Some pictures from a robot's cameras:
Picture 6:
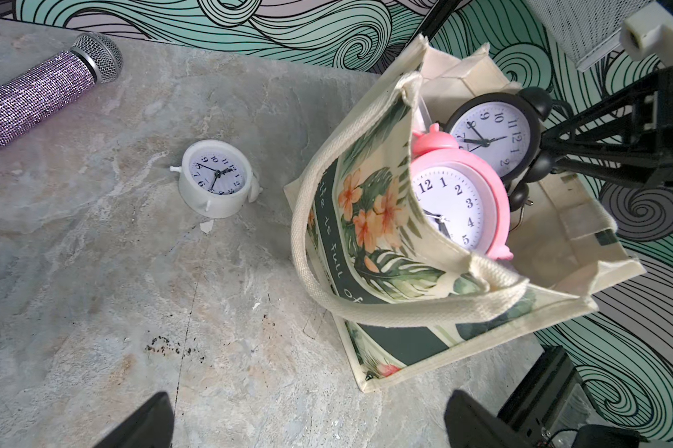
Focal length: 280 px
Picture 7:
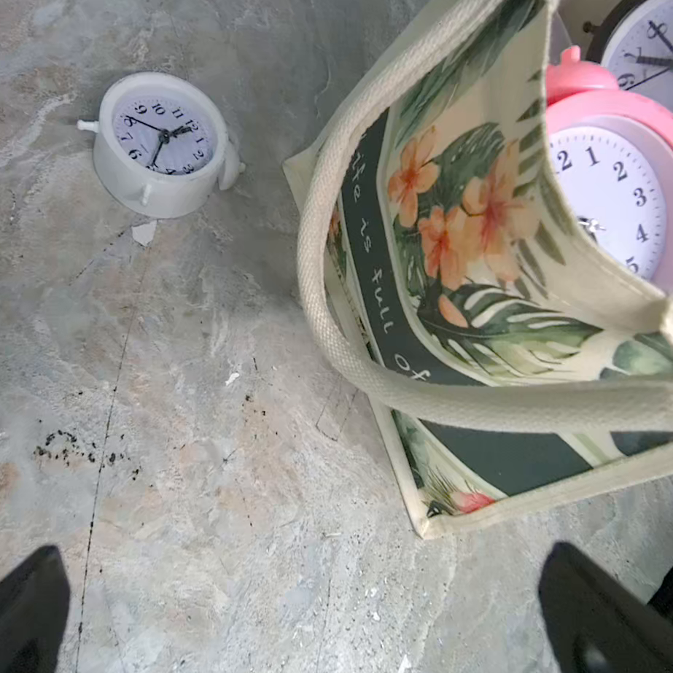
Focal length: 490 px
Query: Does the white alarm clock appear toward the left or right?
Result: left
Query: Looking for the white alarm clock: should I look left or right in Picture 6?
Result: left
